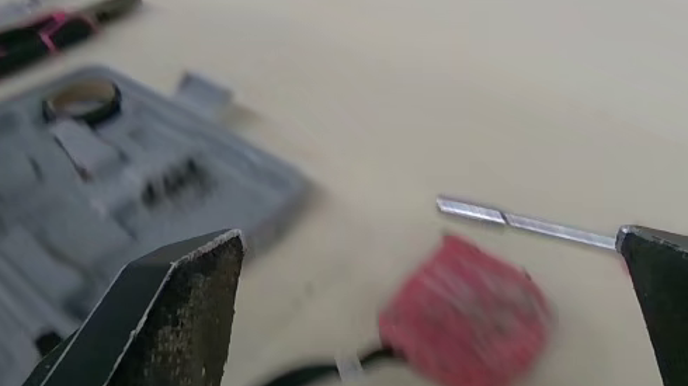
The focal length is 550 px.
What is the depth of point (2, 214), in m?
0.26
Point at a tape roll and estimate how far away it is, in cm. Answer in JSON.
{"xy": [90, 101], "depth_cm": 31.8}
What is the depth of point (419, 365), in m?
0.20
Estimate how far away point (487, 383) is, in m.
0.19
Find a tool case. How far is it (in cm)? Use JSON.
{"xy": [34, 233], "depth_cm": 24.4}
